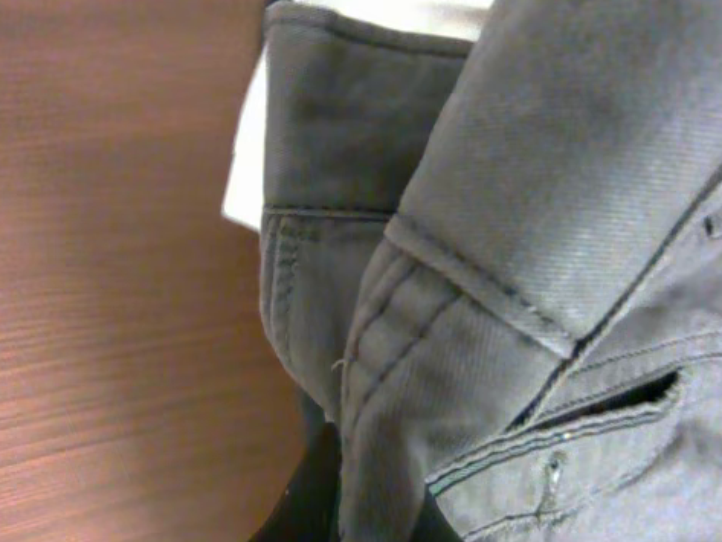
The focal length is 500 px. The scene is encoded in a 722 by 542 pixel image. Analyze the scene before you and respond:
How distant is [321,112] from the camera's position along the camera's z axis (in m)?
0.195

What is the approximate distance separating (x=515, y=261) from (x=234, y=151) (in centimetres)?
11.9

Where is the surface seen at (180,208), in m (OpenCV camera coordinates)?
(-0.067, -0.023, 0.184)

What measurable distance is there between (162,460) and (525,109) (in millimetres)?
170

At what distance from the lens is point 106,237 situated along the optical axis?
17.6 centimetres

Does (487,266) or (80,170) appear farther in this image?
(80,170)

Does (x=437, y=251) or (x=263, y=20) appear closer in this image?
(x=437, y=251)

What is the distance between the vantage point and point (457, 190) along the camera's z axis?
0.400 feet

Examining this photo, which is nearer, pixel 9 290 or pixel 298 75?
pixel 9 290

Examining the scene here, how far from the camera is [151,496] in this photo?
181mm

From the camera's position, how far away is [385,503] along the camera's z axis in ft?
0.208

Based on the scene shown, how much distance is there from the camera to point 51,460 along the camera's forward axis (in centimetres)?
17.1

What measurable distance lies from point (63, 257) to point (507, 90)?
6.08 inches

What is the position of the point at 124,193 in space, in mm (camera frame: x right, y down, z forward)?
(-86, -28, 178)

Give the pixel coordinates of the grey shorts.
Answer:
(588,271)

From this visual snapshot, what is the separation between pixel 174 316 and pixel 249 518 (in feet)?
0.276

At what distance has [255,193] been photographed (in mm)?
191

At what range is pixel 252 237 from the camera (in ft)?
0.630
